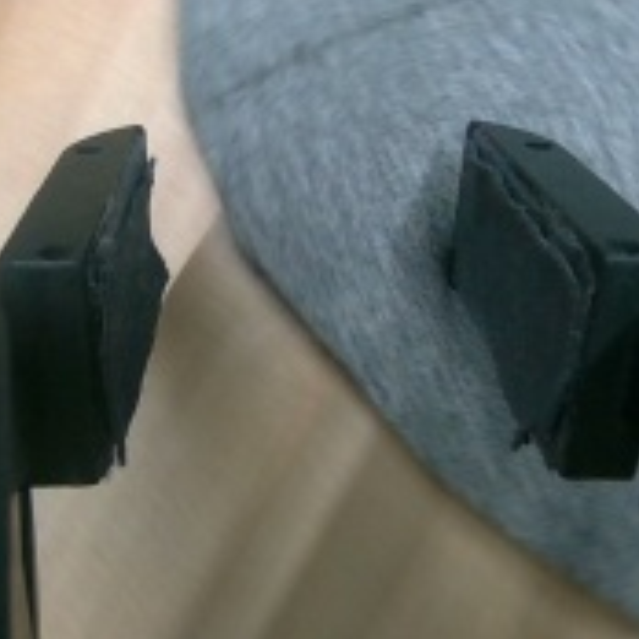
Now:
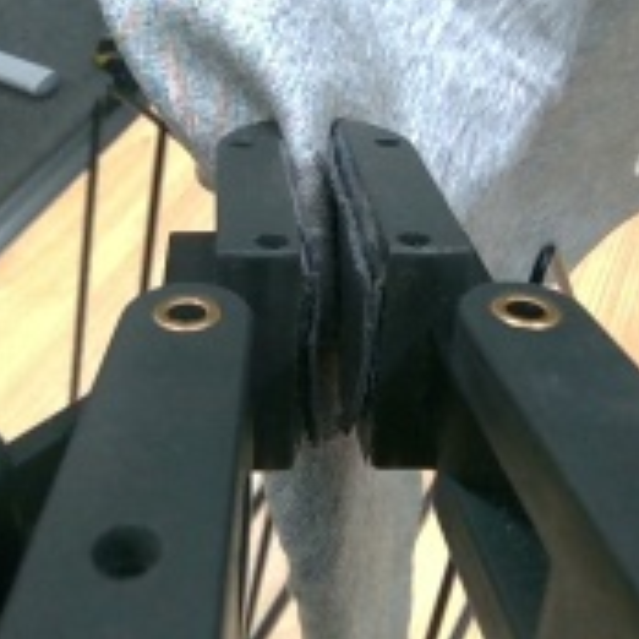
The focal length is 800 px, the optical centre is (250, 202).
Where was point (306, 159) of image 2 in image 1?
moved
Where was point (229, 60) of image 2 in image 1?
moved
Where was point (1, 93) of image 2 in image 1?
out of view
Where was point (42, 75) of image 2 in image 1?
out of view
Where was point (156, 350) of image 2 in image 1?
on the gripper
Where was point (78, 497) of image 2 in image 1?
on the gripper
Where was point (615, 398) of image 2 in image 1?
on the gripper
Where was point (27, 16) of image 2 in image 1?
out of view
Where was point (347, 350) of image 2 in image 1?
on the gripper
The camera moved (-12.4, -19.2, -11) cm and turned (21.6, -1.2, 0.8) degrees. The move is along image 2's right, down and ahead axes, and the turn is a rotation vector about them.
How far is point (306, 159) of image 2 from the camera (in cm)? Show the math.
Match in image 1: it moved, so can't triangulate
Depth by eye ~ 11.1 cm
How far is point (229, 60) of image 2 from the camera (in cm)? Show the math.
Match in image 1: it moved, so can't triangulate
Depth by eye ~ 12.2 cm
